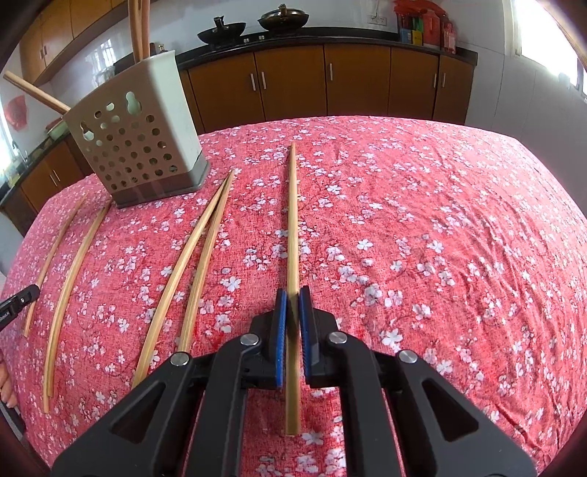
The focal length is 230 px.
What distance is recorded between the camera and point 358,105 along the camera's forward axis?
3.935 ft

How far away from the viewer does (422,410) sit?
1.63 inches

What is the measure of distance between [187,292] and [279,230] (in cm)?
8.0

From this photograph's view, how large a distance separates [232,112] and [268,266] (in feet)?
4.284

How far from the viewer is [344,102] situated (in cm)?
118.3

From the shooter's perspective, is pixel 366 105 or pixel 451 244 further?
pixel 366 105

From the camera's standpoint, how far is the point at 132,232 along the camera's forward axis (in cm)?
19.0

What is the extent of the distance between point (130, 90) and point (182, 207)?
0.415 ft

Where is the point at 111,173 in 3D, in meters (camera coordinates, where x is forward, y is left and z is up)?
(0.183, 0.201, 0.073)

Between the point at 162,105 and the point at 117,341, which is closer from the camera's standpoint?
the point at 117,341

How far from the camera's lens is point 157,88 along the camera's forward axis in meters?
0.129

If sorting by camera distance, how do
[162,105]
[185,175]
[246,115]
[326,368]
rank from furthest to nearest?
1. [246,115]
2. [185,175]
3. [162,105]
4. [326,368]

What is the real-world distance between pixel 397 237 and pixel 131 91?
245 mm

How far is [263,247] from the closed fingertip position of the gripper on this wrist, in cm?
4.9

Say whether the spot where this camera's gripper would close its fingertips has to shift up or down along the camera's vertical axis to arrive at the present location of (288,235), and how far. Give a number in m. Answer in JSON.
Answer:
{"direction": "up", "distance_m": 0.039}

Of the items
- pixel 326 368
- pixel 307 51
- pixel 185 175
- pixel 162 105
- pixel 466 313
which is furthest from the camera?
pixel 307 51

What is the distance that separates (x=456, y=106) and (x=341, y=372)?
6.279ft

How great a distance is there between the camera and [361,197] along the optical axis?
7.31 inches

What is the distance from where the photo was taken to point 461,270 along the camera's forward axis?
128 millimetres

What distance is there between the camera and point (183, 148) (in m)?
0.185

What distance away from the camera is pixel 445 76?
3.194ft

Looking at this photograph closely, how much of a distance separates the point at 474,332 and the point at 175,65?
319 mm

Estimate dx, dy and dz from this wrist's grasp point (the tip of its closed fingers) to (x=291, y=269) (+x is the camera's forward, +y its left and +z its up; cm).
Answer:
(1.1, 0.2, 1.7)

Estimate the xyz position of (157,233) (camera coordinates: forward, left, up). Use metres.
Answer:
(0.182, 0.124, 0.005)

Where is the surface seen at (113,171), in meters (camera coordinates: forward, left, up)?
(0.184, 0.197, 0.073)

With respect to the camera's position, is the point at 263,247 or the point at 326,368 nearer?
the point at 326,368

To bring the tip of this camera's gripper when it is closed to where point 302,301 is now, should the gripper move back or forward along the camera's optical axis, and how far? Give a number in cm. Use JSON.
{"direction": "back", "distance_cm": 2.3}
